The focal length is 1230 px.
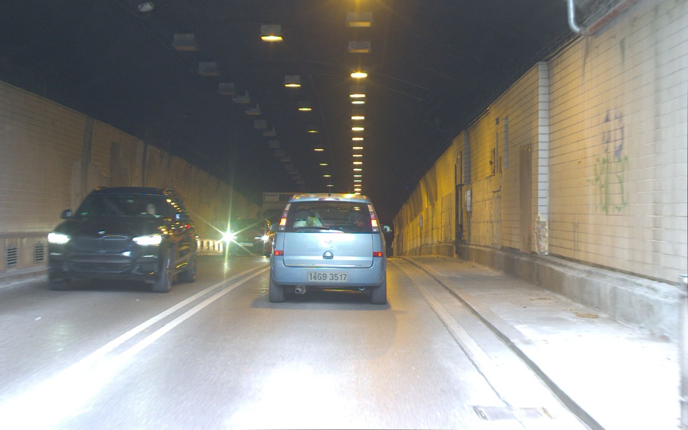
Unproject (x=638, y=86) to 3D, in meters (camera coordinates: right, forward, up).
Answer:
(3.42, 14.16, 1.42)

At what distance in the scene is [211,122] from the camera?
143 feet

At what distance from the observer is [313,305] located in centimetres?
1751

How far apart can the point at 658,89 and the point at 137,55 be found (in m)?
16.6

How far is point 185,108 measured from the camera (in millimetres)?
37968

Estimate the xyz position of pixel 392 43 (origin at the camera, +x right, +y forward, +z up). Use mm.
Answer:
(1122, 27117, 3659)

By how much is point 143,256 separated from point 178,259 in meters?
0.57

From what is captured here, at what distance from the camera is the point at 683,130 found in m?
12.2

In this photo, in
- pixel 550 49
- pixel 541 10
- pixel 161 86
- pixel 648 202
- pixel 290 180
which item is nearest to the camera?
pixel 648 202

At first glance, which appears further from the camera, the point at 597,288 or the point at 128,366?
the point at 597,288

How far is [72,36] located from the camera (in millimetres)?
23536

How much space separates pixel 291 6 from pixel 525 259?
22.4ft

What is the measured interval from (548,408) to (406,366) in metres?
2.39

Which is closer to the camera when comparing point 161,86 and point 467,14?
point 467,14

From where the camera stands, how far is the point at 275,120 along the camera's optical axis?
156 ft

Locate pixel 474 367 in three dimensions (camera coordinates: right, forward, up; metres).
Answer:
(1.20, 11.09, -1.41)

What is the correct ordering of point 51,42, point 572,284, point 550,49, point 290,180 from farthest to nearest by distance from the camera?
point 290,180 → point 51,42 → point 550,49 → point 572,284

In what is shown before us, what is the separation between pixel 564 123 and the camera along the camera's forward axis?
19.7 m

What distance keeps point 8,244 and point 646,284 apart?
12.6 meters

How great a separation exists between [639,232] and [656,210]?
31.0 inches

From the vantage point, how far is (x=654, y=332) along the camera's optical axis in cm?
1233

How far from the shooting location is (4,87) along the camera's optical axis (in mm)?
23046

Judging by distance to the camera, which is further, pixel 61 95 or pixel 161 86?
pixel 161 86
